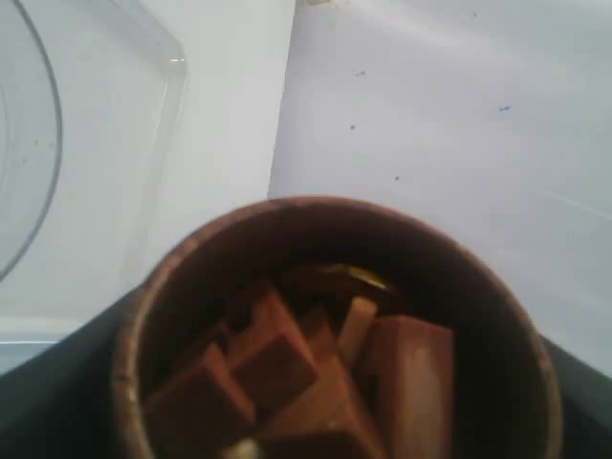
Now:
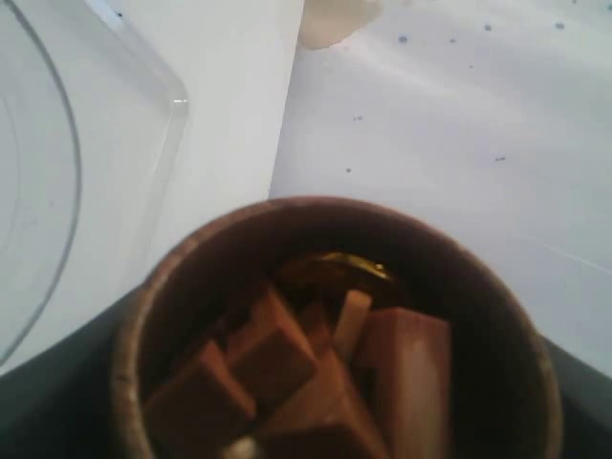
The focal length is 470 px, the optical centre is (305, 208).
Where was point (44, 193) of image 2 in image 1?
[49, 154]
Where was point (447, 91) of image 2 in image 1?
[450, 41]
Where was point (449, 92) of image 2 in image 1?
[453, 42]
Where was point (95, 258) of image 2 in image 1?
[103, 216]
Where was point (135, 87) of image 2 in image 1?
[131, 48]
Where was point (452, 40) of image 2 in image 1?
out of view
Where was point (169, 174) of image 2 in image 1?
[171, 134]
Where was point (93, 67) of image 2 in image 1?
[88, 29]
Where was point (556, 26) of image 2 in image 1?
out of view
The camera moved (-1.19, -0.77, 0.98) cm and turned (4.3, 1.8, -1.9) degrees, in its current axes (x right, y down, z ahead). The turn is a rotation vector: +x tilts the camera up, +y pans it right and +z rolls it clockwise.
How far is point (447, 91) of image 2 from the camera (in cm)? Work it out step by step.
In image 1: (450, 41)
Lens distortion: small
Corrected for the turn = (450, 41) rotated by (-4.3, -1.8, 1.9) degrees = (436, 86)
Disparity in x = 436 − 447 = -11 px
Pixels from centre = 436 − 305 = 131 px
Depth = (focal length × move right − pixels from centre × move ahead) / disparity = (470 × (-1.19) − 131 × 0.98) / (-11) = (-559.3 − 128.38) / (-11) = -687.68 / (-11) = 62.5 cm
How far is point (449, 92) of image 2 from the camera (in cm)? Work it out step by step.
In image 1: (453, 42)
Lens distortion: small
Corrected for the turn = (453, 42) rotated by (-4.3, -1.8, 1.9) degrees = (438, 87)
Disparity in x = 438 − 449 = -11 px
Pixels from centre = 438 − 305 = 133 px
Depth = (focal length × move right − pixels from centre × move ahead) / disparity = (470 × (-1.19) − 133 × 0.98) / (-11) = (-559.3 − 130.34) / (-11) = -689.64 / (-11) = 62.7 cm
